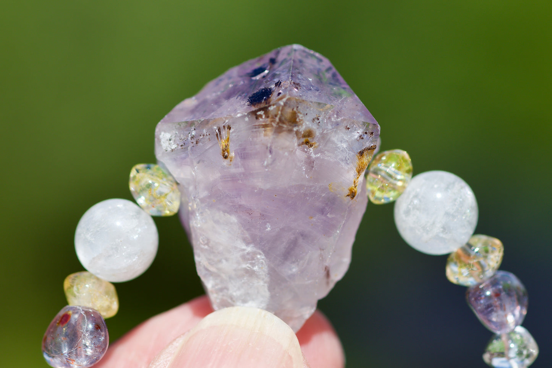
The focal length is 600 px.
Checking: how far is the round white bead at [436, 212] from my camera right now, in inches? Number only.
2.2
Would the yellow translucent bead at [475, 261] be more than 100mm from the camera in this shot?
Nope
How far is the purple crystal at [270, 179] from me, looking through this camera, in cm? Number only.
5.2
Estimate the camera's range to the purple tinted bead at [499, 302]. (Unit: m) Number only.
0.058
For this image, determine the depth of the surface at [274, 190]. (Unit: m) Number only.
0.052
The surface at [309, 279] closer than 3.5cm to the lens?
Nope
